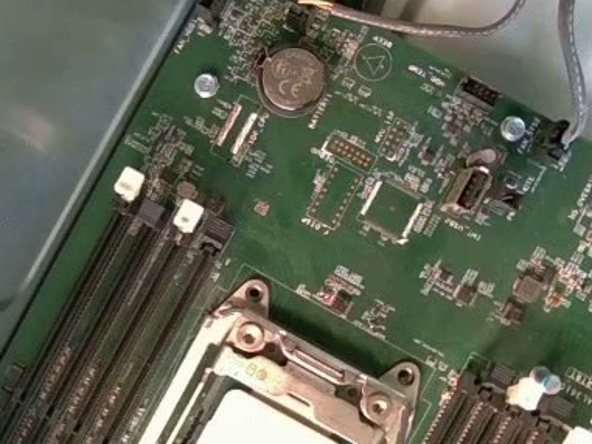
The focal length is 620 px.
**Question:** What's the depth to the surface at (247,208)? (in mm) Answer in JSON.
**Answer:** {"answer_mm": 201}

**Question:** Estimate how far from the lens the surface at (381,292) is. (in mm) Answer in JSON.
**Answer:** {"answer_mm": 203}

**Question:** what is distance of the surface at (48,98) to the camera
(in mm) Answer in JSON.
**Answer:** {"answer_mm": 140}

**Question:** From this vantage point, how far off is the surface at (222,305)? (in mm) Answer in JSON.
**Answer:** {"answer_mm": 197}

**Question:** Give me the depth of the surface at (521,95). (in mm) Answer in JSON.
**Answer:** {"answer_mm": 223}

